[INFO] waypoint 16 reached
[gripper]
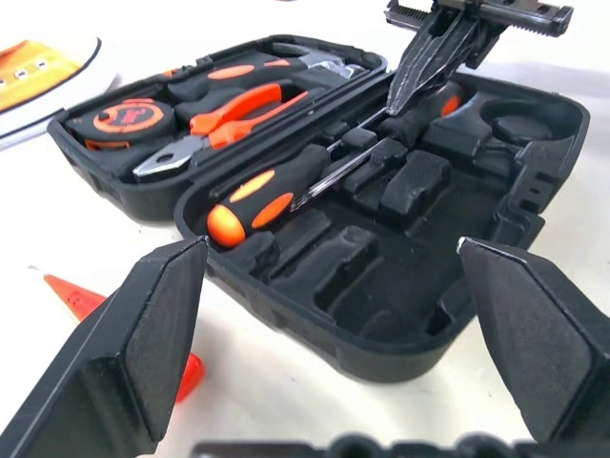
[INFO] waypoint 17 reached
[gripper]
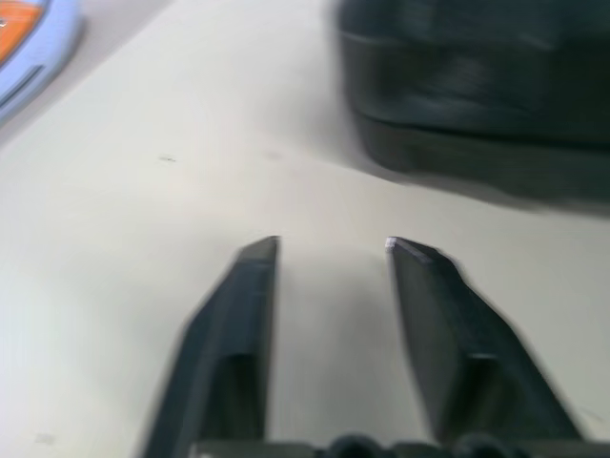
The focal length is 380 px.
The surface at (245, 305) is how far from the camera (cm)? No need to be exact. 7 centimetres.
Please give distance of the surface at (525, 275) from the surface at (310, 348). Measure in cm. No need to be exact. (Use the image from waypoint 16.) 10 centimetres.
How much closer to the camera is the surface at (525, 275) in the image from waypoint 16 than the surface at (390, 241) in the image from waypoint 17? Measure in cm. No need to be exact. 3 centimetres.
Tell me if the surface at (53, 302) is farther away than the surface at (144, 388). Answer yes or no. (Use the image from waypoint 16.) Yes.
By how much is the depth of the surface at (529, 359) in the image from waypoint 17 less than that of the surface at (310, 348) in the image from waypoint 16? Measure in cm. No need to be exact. 9 centimetres.
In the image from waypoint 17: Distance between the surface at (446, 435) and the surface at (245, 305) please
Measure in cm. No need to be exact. 5 centimetres.
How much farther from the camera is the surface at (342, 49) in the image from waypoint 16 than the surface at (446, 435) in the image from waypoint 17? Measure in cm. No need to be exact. 26 centimetres.
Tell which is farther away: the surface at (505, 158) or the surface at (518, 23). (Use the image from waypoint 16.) The surface at (505, 158).
